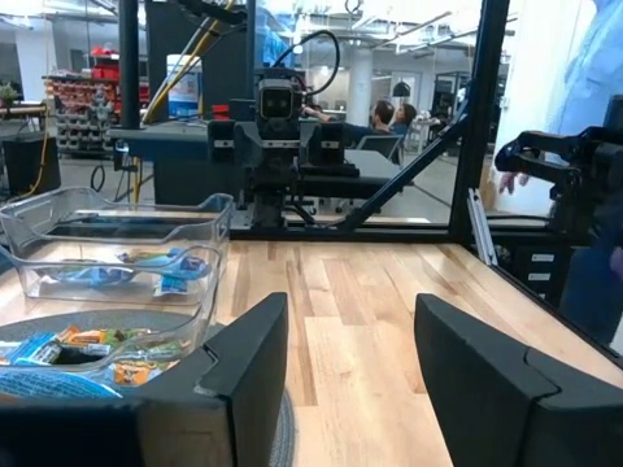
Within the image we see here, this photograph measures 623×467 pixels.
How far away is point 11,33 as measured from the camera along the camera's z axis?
3.909 m

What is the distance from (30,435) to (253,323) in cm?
5.1

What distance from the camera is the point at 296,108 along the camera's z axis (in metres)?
0.571

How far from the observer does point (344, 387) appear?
0.372 m

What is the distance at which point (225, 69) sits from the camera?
66.70 inches

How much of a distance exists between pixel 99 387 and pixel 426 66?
423.3cm

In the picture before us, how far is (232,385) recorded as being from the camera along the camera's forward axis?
6.1cm

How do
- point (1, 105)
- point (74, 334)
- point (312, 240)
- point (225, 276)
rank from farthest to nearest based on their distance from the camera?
point (1, 105), point (312, 240), point (225, 276), point (74, 334)

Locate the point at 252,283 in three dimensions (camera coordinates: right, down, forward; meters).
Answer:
(-0.079, 0.067, 0.565)

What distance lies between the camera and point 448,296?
21.70 inches

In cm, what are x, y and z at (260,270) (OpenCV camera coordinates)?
(-7.3, 5.3, 60.3)

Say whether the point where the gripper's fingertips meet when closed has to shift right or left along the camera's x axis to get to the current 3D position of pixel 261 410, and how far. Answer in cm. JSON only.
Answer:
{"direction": "left", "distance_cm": 2.0}

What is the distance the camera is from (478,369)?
0.236 ft

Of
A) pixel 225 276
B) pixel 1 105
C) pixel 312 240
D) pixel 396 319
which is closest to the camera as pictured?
pixel 396 319

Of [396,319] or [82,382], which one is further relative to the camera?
[396,319]

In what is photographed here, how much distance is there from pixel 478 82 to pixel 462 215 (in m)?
0.228

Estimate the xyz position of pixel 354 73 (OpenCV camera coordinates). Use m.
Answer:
(0.412, -1.518, 3.992)

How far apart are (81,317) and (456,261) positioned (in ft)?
1.740

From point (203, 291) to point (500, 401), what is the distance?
504mm

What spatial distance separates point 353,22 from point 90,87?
100.16 inches

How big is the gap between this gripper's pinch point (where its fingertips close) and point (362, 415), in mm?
266

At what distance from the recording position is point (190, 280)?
21.35 inches

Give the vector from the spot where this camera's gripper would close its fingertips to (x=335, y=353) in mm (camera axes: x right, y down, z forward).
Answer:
(13, 99, 309)

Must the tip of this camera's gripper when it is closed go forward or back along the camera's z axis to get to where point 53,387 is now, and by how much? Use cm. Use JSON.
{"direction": "forward", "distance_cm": 17.1}

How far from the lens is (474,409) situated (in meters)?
0.073

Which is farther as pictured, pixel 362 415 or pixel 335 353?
pixel 335 353

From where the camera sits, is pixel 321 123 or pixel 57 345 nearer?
pixel 57 345
